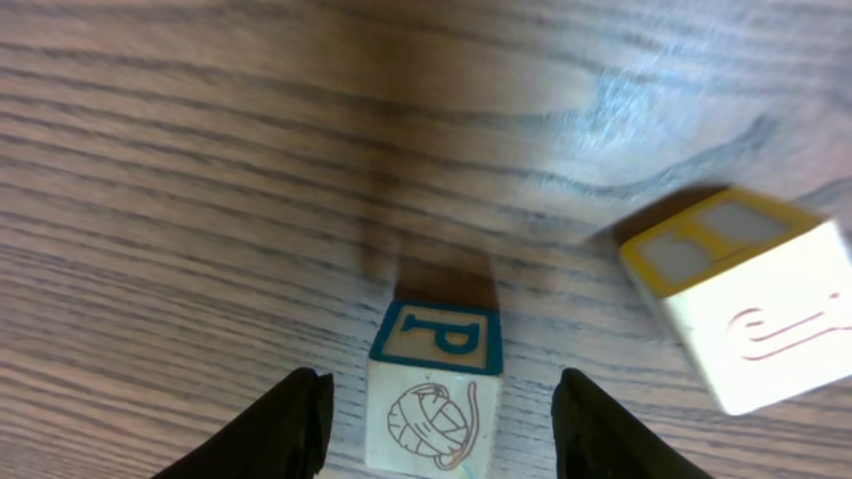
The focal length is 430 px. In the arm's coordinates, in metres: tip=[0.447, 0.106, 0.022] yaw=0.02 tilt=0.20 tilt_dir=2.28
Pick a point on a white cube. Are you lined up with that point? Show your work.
White cube: at (435, 351)
Going straight down, the gripper lands at: (423, 393)
Offset right in the image: about 0.002 m
Offset up in the image: about 0.009 m
Image right, in the arm's axes = (cos(yaw), sin(yaw)) = (cos(0.02), sin(0.02)) = (1.000, 0.020)
Image up, in the arm's axes = (-sin(yaw), cos(yaw)) = (-0.020, 1.000)
Move = offset right * image right + offset up * image up = 0.002 * (1.000, 0.020) + 0.009 * (-0.020, 1.000) = (0.002, 0.009) m
New position = tip + move = (0.447, 0.106) + (0.002, 0.009) = (0.449, 0.115) m
Distance to move = sqrt(0.002^2 + 0.009^2) = 0.009 m
Lined up (within 0.02 m)? 0.009 < 0.02, so yes
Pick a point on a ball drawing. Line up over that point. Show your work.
Ball drawing: at (433, 431)
Going straight down, the gripper lands at: (423, 393)
Offset right in the image: about 0.003 m
Offset up in the image: about -0.007 m
Image right, in the arm's axes = (cos(yaw), sin(yaw)) = (cos(0.02), sin(0.02)) = (1.000, 0.020)
Image up, in the arm's axes = (-sin(yaw), cos(yaw)) = (-0.020, 1.000)
Move = offset right * image right + offset up * image up = 0.003 * (1.000, 0.020) + (-0.007) * (-0.020, 1.000) = (0.003, -0.007) m
New position = tip + move = (0.447, 0.106) + (0.003, -0.007) = (0.450, 0.099) m
Distance to move = sqrt(0.003^2 + (-0.007)^2) = 0.008 m
Already lined up (within 0.02 m)? 0.008 < 0.02, so yes
